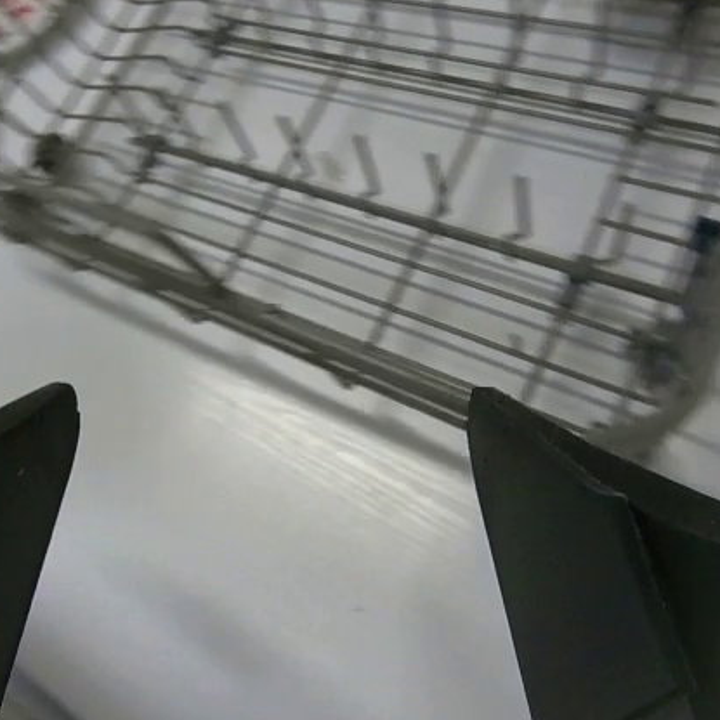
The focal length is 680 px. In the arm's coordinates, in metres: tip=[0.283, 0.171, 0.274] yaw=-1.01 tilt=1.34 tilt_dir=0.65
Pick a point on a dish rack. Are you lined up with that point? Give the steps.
Dish rack: pixel (410, 157)
Where the gripper would land, going straight down: (452, 543)
Offset right in the image ~ -0.002 m
Offset up in the image ~ 0.242 m
Image right, in the arm's axes = (cos(yaw), sin(yaw)) = (cos(-1.01), sin(-1.01)) = (0.532, -0.847)
Image up, in the arm's axes = (-sin(yaw), cos(yaw)) = (0.847, 0.532)
Move = offset right * image right + offset up * image up = -0.002 * (0.532, -0.847) + 0.242 * (0.847, 0.532) = (0.204, 0.130) m
Target = tip + move = (0.283, 0.171) + (0.204, 0.130) = (0.487, 0.301) m
Length of the move = sqrt(0.204**2 + 0.130**2) = 0.242 m
Lined up (within 0.02 m)? 0.242 >= 0.02, so no
